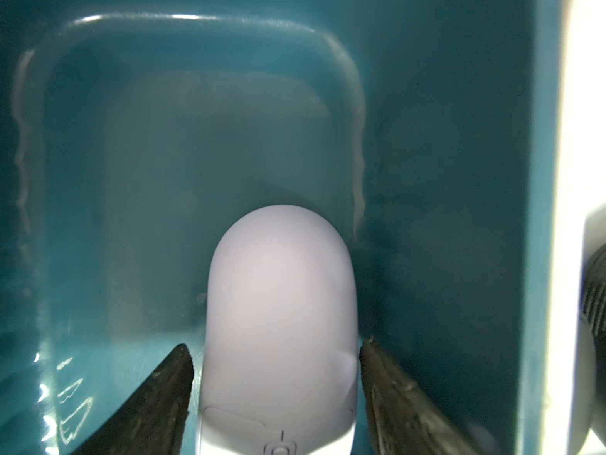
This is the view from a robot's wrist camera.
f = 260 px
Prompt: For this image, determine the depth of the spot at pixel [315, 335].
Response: 8.3 centimeters

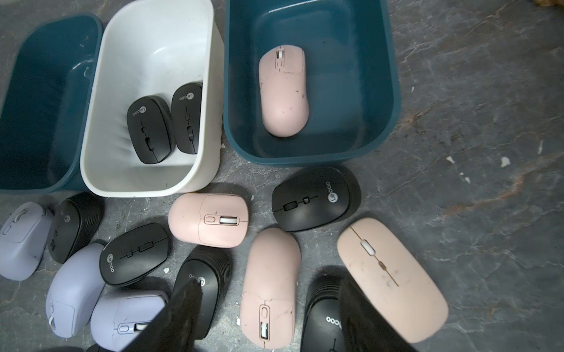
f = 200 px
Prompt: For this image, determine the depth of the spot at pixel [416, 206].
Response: 21.1 centimeters

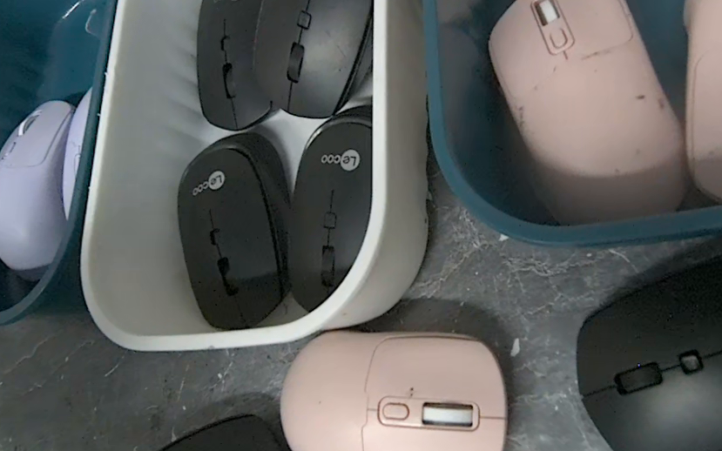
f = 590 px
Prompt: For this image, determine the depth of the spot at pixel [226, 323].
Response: 30.4 centimeters

